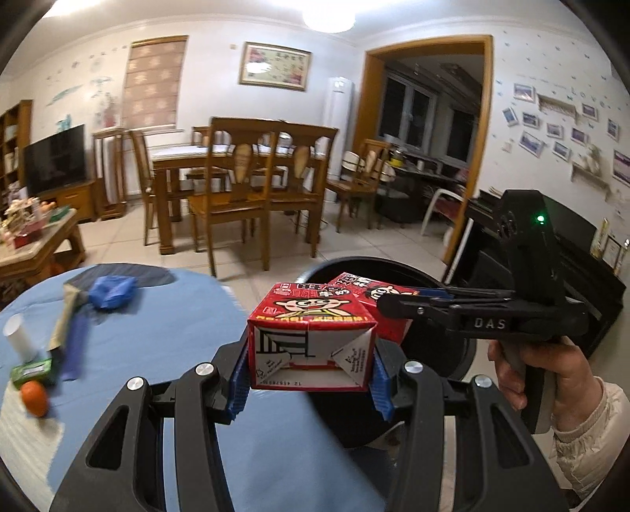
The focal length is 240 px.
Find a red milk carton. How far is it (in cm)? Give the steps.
Pixel: (311, 335)
Edge pixels: (247, 336), (375, 338)
Size in the image = √((375 - 247)² + (338 - 336)²) = 128 px
Physical size ≈ 4.7 cm
Distance = focal length × physical size / size in the image = 240 × 4.7 / 128 = 8.8 cm
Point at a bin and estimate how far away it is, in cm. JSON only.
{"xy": [354, 262], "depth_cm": 42.1}
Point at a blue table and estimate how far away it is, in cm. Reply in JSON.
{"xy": [158, 323], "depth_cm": 24.4}
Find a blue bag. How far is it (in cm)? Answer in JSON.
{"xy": [112, 292], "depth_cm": 24.7}
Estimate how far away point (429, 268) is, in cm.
211.9
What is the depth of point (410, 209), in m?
2.96
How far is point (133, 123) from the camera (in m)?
2.20
